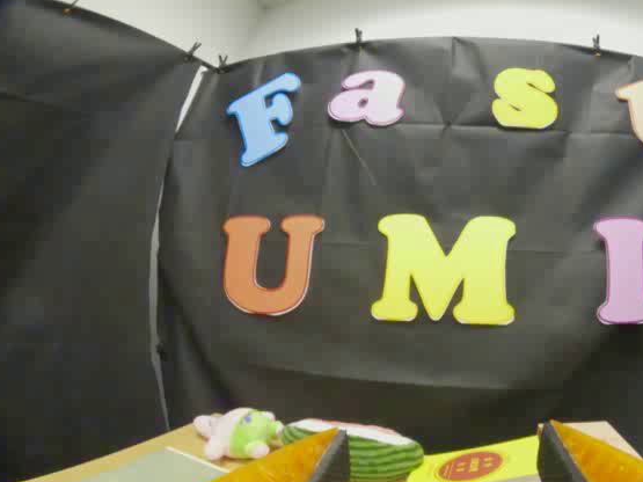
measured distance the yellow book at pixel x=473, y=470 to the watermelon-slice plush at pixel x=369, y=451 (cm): 20.2
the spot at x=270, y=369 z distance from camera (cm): 96.0
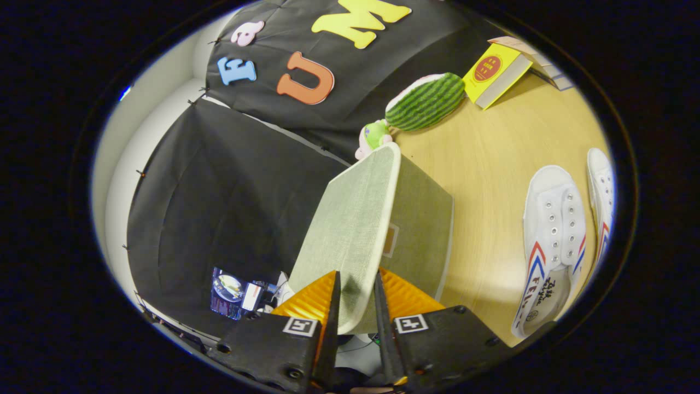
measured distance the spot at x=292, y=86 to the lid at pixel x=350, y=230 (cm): 84.5
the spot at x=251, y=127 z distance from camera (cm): 85.0
